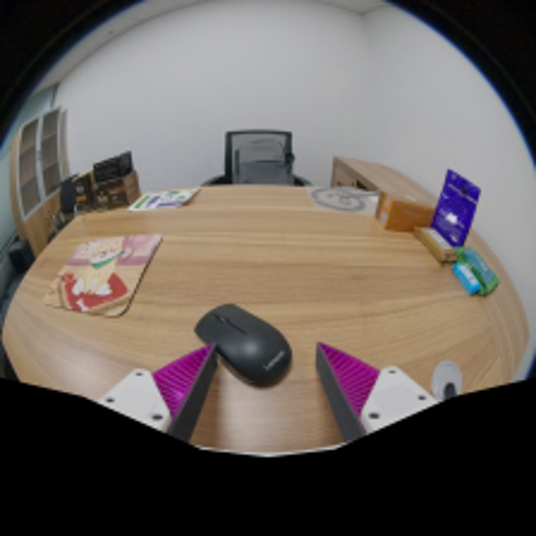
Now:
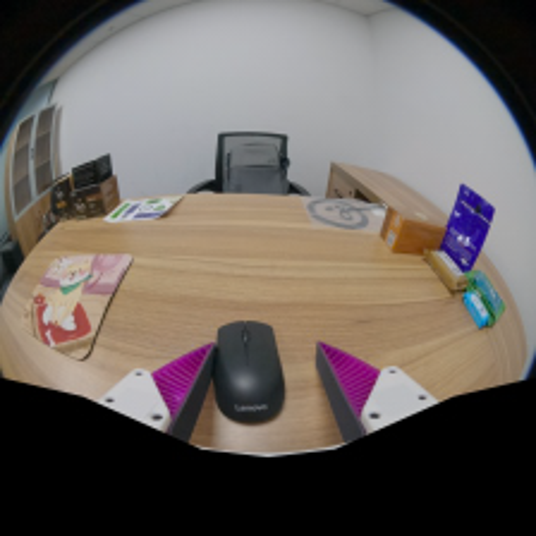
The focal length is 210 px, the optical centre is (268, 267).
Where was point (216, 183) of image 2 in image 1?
[226, 178]
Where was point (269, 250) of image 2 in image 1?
[279, 226]
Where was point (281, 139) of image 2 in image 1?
[285, 136]
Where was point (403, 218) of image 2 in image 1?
[393, 200]
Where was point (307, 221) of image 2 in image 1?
[311, 205]
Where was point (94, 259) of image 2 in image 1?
[125, 239]
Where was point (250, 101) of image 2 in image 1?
[254, 101]
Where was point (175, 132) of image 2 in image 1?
[183, 132]
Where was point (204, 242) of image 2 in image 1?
[224, 222]
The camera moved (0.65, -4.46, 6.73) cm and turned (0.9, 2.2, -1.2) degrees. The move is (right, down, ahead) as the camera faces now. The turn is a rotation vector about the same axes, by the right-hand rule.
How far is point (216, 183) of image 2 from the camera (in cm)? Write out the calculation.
In image 1: (226, 178)
Lens distortion: too large to triangulate
Estimated depth ≈ 114.0 cm
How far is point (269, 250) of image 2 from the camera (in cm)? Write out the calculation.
In image 1: (279, 226)
Lens distortion: small
Without the rotation = (279, 226) rotated by (-0.9, -2.2, 1.2) degrees = (272, 230)
Disparity in y = 230 - 250 = -20 px
Pixels from centre = 230 - 267 = -37 px
Depth = (focal length * move down - pixels from centre * move ahead) / disparity = (210 * (-4.46) - (-37) * 6.73) / (-20) = (-936.6 - (-249.01)) / (-20) = -687.59 / (-20) = 34.4 cm
